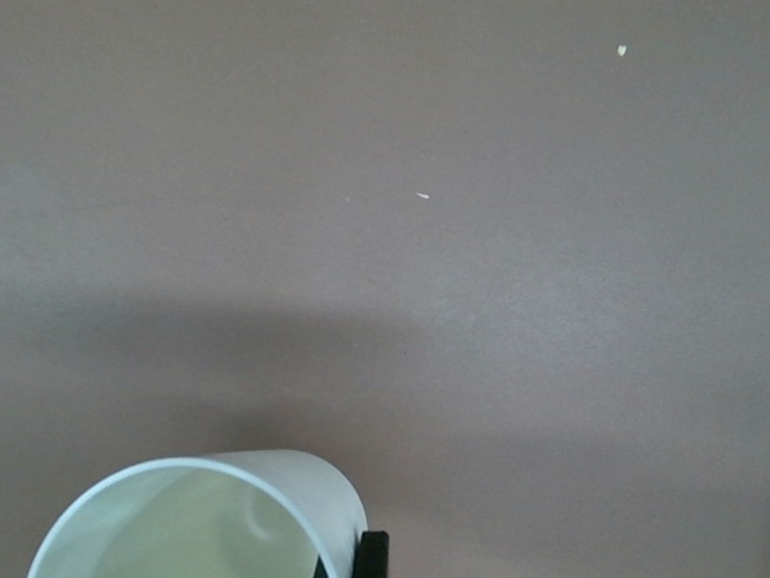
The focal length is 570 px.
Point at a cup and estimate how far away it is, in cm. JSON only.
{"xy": [175, 536], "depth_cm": 18.7}
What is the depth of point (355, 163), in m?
0.295
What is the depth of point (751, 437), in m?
0.302
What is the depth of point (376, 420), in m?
0.303
